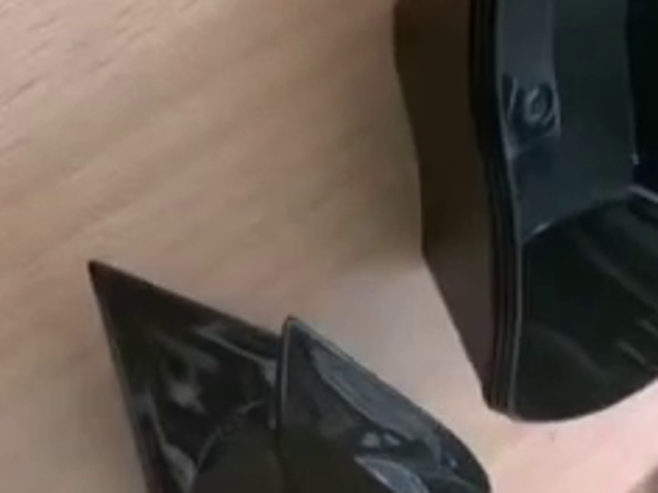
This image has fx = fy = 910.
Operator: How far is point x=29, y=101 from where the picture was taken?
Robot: The depth is 124 mm.
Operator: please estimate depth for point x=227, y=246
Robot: Somewhere near 150 mm.
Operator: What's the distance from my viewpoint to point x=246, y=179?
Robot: The depth is 150 mm.
